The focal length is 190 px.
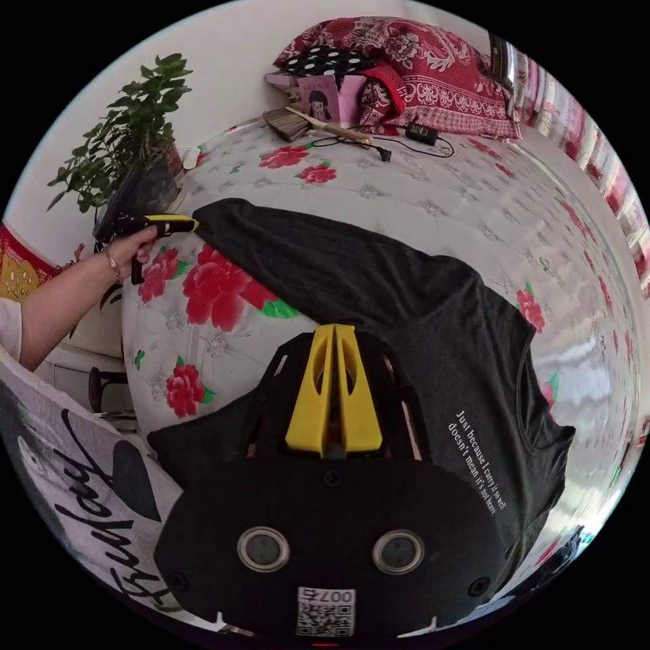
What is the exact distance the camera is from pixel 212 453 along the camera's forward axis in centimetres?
20.6

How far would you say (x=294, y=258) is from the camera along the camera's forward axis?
279 mm

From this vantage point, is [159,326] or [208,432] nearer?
[208,432]

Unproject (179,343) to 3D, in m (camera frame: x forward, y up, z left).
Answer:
(0.267, -0.018, 0.251)

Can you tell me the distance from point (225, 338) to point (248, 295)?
73 millimetres

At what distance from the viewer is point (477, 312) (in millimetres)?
221

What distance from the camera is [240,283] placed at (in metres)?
0.280

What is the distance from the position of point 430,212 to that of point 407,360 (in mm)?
291

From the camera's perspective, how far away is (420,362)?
0.694 feet

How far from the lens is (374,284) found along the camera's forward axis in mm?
252

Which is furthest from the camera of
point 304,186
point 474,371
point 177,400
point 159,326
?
point 304,186

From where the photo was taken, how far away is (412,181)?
1.041ft

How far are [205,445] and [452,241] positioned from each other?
512mm

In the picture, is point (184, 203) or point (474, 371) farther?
point (184, 203)

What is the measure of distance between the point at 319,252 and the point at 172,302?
0.293 m

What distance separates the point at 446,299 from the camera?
8.86 inches

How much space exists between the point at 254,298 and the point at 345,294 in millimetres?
134

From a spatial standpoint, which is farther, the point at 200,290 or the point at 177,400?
the point at 200,290

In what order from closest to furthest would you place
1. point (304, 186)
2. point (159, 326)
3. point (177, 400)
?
point (177, 400) < point (159, 326) < point (304, 186)

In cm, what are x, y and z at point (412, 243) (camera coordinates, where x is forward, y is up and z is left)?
(27.1, 14.5, -13.9)

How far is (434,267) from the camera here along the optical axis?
246 mm

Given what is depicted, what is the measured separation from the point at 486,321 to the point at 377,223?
0.235 metres

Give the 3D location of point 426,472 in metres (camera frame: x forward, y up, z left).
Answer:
(0.043, -0.042, -0.030)
